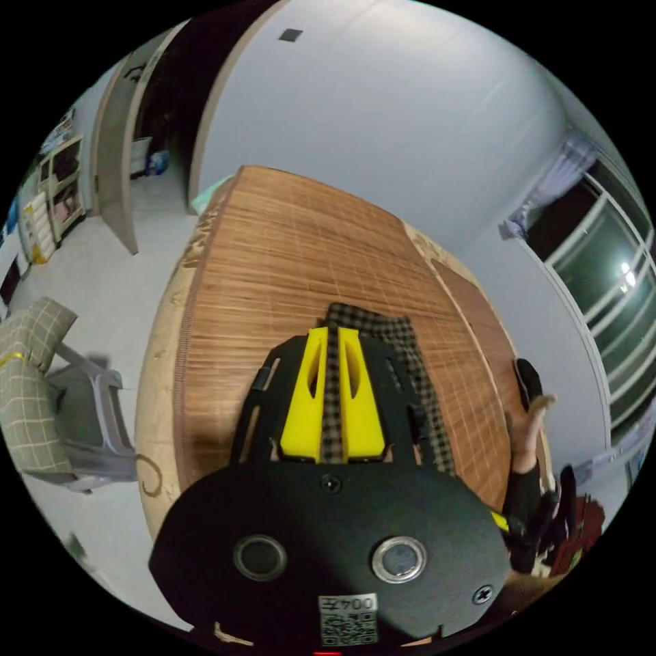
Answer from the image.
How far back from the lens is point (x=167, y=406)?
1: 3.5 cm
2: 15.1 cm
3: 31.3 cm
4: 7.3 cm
2

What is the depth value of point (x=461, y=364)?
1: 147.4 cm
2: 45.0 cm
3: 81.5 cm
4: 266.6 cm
2

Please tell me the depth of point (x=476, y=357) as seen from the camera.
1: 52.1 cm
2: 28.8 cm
1

